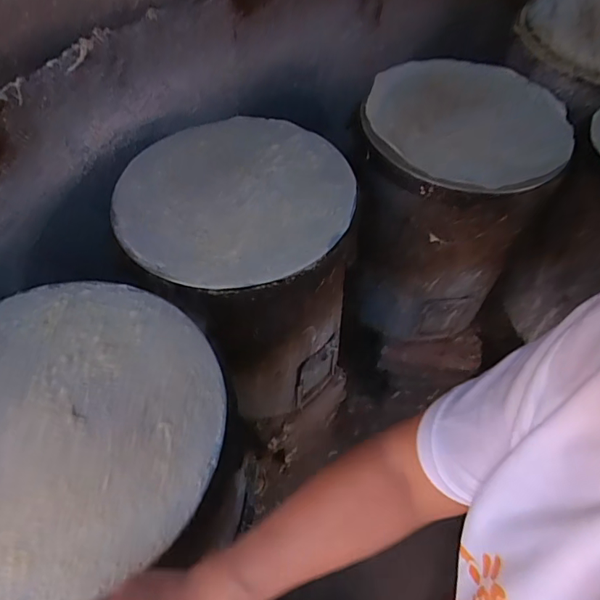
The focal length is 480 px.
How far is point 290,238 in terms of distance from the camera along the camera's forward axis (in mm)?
692

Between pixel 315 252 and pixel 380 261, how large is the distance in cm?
40.4

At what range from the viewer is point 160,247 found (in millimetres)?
685

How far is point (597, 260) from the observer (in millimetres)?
931

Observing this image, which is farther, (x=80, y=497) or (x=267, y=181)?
(x=267, y=181)

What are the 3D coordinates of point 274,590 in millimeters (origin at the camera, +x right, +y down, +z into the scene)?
(-20, 226, 373)

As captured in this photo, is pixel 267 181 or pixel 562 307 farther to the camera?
pixel 562 307

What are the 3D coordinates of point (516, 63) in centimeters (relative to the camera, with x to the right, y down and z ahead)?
(50.5, -55.1, 111.8)

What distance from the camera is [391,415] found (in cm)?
137.1

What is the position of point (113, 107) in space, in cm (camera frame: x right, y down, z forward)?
(-34.0, -35.2, 86.8)

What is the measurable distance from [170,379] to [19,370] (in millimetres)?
178

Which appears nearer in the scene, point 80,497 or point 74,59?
point 80,497

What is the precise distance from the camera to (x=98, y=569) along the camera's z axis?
1.444ft

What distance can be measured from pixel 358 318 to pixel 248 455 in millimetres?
626

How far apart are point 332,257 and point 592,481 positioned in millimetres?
498

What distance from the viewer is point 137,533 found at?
17.96 inches

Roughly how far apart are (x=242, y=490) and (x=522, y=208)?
2.190ft

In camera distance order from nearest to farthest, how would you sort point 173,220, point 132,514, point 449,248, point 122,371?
point 132,514 < point 122,371 < point 173,220 < point 449,248

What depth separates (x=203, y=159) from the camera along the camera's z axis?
0.79 m

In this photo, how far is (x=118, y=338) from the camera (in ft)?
1.90

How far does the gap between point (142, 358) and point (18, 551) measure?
21.8 cm

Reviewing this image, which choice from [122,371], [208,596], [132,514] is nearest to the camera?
[208,596]

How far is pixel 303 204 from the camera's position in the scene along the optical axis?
2.401ft
